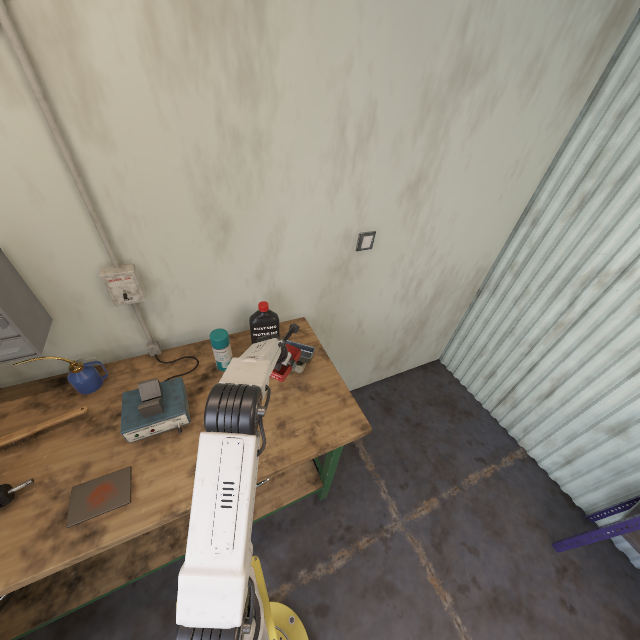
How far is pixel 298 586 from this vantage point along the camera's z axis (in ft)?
4.271

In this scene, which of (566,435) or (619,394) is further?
(566,435)

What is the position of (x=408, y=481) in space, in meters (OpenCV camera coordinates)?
(0.530, 0.968, 1.682)

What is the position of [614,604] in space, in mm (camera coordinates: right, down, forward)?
(1420, 1372, 1353)

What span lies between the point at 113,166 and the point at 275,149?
1.425 feet

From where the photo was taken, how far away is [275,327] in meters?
1.124

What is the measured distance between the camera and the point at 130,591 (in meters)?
1.242

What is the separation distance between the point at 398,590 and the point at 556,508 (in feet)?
3.541

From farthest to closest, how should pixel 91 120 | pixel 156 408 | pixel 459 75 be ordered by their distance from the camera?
pixel 459 75 → pixel 156 408 → pixel 91 120

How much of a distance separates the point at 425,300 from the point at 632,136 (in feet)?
3.524

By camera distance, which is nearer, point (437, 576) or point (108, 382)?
point (108, 382)

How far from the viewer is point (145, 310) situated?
1009mm

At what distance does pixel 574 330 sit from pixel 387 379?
3.864ft

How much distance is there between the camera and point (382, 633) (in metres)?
1.216

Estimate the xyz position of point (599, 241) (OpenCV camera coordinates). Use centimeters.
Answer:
(131.6, -37.0, 132.2)

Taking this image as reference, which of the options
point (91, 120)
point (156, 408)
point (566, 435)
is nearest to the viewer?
point (91, 120)

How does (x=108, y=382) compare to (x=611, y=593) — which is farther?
(x=611, y=593)

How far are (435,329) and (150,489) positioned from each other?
1885mm

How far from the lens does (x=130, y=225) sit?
82.0 cm

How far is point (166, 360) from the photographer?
43.63 inches

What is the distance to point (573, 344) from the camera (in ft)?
4.954

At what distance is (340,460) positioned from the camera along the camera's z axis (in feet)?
5.700

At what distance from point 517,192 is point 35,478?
223.0 cm
